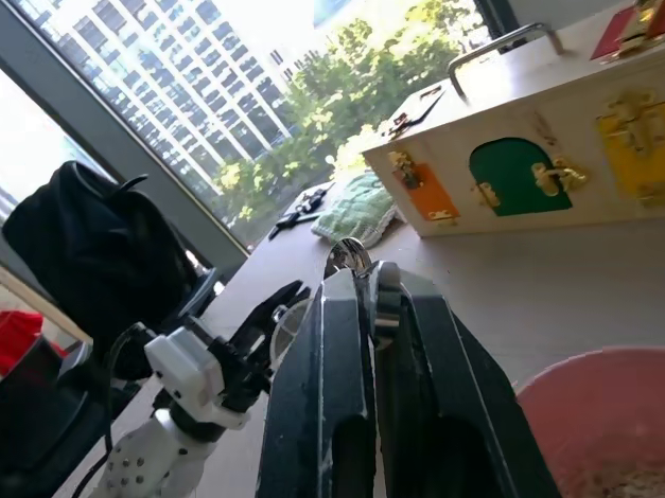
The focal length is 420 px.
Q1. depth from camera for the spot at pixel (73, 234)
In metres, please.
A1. 0.813 metres

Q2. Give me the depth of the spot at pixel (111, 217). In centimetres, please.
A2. 83.9 centimetres

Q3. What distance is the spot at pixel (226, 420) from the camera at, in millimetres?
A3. 291 millimetres

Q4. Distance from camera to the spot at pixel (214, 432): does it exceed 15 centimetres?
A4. Yes

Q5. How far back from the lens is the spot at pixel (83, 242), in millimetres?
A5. 817 millimetres

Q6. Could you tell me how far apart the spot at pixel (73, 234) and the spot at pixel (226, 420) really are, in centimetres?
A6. 69.4 centimetres

